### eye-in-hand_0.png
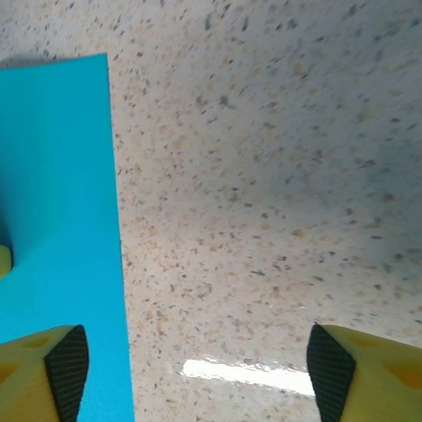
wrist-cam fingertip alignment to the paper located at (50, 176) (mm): left: 79 and up: 8
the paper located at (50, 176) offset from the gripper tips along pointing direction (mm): 109
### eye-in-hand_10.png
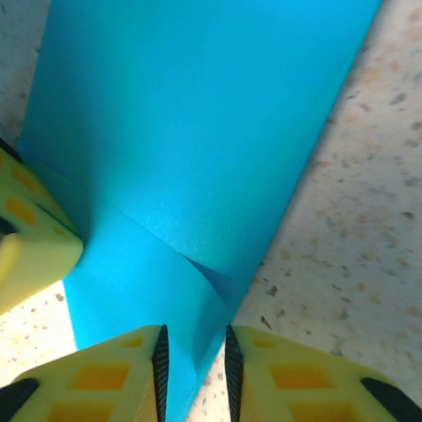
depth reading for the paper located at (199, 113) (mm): 101
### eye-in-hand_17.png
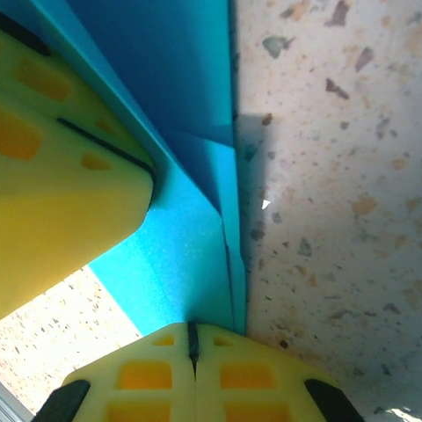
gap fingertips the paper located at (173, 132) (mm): 57
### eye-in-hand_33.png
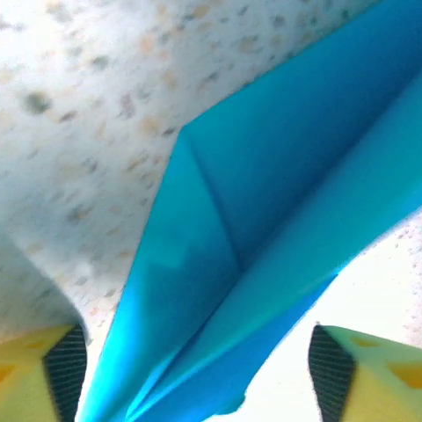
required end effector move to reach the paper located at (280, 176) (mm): right: 21, up: 42 and forward: 15
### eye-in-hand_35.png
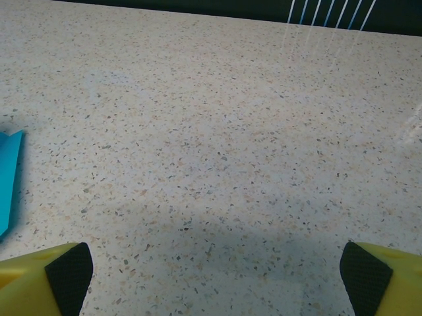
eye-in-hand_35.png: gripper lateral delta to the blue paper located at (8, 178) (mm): left: 158
